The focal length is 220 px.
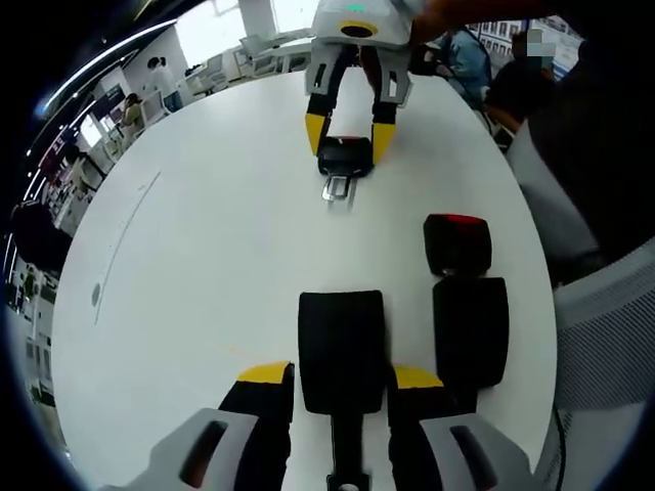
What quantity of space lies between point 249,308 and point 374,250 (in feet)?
0.357

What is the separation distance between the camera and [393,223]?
0.584 feet

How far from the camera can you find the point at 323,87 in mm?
163

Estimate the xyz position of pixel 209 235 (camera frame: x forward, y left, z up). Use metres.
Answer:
(0.191, 0.130, 0.025)

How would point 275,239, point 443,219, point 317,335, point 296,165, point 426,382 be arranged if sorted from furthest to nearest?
point 296,165 > point 275,239 > point 443,219 > point 317,335 > point 426,382

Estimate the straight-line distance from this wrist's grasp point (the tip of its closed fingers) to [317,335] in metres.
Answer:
0.022

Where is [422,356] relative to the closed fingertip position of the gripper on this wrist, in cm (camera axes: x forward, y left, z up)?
(1.7, -5.5, -0.8)

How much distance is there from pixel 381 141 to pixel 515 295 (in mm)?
192

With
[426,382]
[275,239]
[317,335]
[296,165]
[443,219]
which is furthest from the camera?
[296,165]

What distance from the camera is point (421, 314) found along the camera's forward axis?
14.5cm

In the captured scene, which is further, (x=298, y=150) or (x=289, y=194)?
(x=298, y=150)

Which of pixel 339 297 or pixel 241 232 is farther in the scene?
pixel 241 232

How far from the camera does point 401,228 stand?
17.5 cm

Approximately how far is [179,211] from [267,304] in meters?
0.182

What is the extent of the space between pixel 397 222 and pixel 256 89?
1.649 ft

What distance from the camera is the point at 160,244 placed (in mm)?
196

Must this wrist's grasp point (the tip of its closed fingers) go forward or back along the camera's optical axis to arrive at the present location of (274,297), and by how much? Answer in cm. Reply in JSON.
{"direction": "forward", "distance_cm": 4.4}

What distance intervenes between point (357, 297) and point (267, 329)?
0.247 ft

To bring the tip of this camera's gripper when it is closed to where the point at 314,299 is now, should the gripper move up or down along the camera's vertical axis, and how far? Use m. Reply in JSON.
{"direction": "up", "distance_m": 0.036}

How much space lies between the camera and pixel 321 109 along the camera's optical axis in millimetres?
179

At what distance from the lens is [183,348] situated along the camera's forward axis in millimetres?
145

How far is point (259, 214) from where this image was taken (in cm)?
19.5

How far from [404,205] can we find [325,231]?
76 mm

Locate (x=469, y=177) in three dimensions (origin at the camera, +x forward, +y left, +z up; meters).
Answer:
(0.197, -0.147, 0.093)

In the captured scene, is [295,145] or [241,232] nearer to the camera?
[241,232]

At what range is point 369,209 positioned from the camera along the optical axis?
0.610 ft

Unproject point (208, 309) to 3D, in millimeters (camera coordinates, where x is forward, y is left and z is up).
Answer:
(159, 110, -42)
